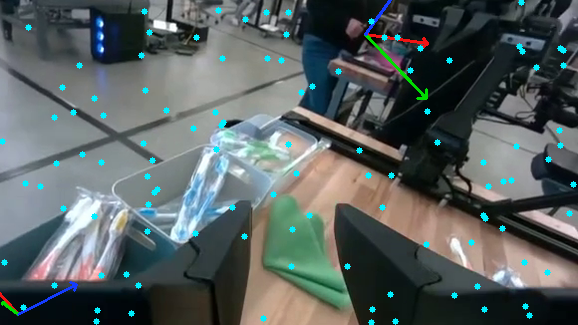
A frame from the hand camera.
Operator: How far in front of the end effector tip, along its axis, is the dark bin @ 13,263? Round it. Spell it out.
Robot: Fifteen centimetres.
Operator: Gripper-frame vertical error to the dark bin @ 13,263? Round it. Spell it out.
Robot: Down thirteen centimetres.
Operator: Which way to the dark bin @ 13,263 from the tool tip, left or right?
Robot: Left.
